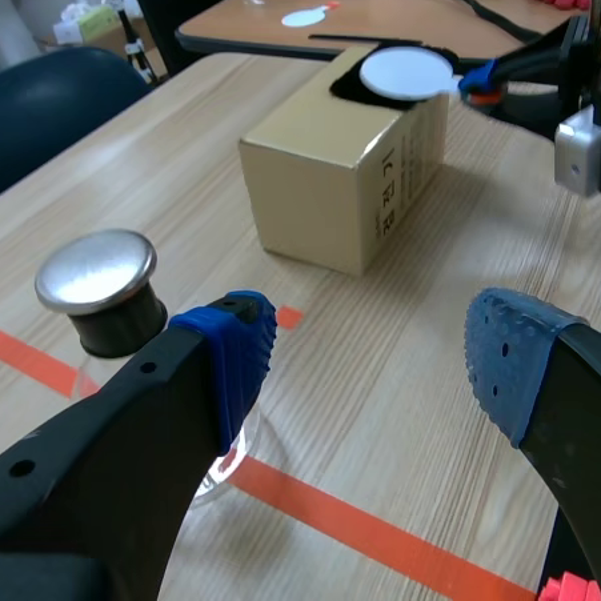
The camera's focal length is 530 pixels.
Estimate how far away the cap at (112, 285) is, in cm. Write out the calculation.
Real size ≈ 4.8 cm
Opposite edges: (72, 324), (153, 248)
Apparent size = √((153 - 72)² + (324 - 248)²) = 111 px
Depth = focal length × real size / apparent size = 530 × 4.8 / 111 = 22.9 cm
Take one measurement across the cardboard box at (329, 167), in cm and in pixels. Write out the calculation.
Real size ≈ 14.5 cm
Opposite edges: (269, 253), (373, 106)
Apparent size = √((373 - 269)² + (253 - 106)²) = 180 px
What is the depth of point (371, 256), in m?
0.415
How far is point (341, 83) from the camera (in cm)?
41.2
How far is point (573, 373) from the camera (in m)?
0.099
